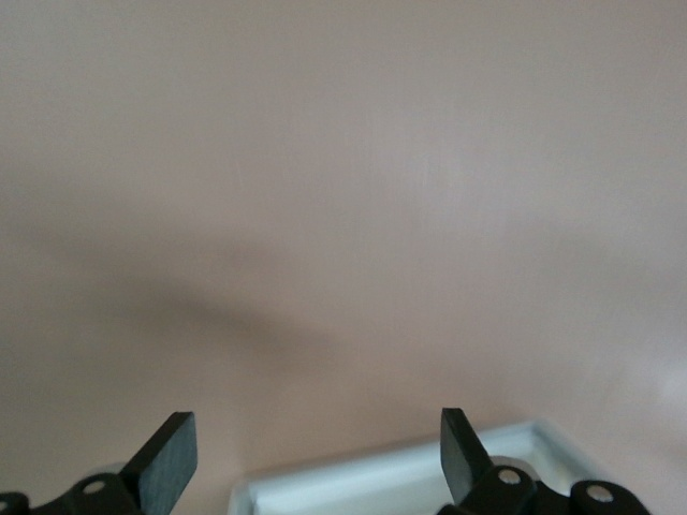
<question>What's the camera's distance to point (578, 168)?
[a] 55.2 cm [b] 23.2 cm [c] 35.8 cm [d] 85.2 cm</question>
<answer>c</answer>
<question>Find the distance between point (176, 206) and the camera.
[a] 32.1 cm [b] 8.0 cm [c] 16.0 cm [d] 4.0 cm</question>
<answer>a</answer>
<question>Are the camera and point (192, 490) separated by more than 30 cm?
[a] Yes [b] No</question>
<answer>a</answer>
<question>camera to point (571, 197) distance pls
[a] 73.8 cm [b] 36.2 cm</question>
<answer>b</answer>
